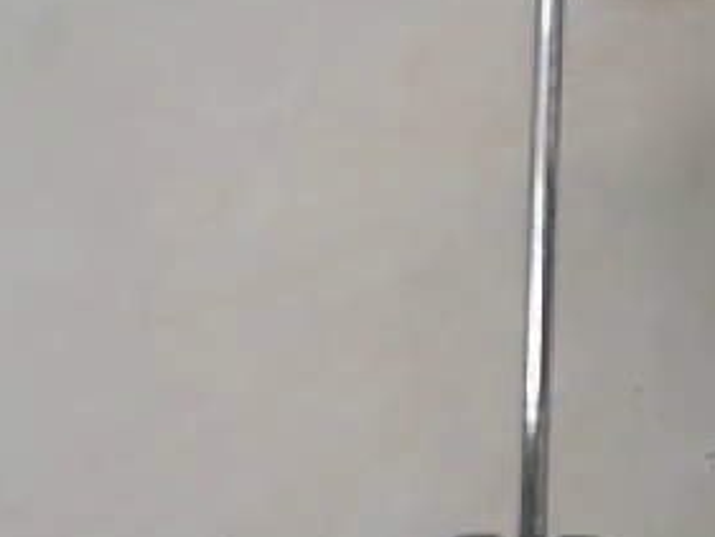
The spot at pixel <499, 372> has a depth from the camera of 247 mm.
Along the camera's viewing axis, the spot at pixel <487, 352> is 247 mm out.
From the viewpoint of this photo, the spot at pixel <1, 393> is 230 mm away.
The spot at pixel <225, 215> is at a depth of 238 mm.
